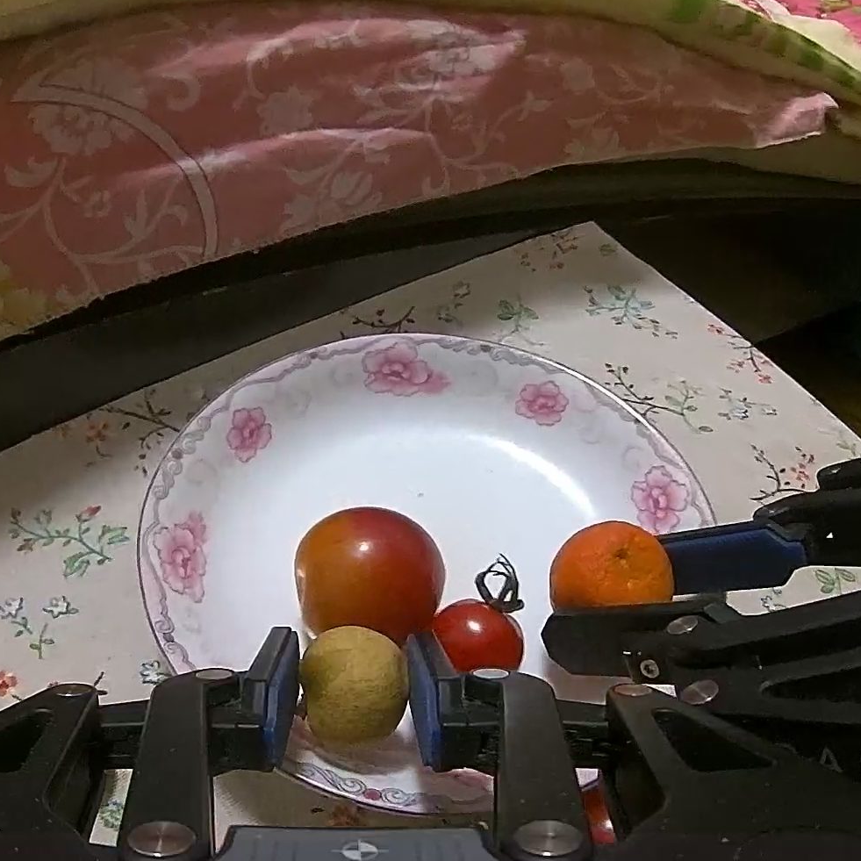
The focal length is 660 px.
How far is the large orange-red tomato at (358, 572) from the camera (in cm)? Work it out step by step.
Actual size ~ 4.1 cm
Opposite edges: (295, 563), (443, 584)
Apparent size = sqrt((443 - 295)**2 + (584 - 563)**2) = 149 px
Depth = focal length * actual size / apparent size = 660 * 4.1 / 149 = 18.2 cm
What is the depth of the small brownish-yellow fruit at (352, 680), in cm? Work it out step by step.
Actual size ~ 2.7 cm
Opposite edges: (352, 626), (354, 742)
Apparent size = sqrt((354 - 352)**2 + (742 - 626)**2) = 116 px
Depth = focal length * actual size / apparent size = 660 * 2.7 / 116 = 15.4 cm
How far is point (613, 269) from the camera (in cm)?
33.5
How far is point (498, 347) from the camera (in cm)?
24.9
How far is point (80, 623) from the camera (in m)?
0.20
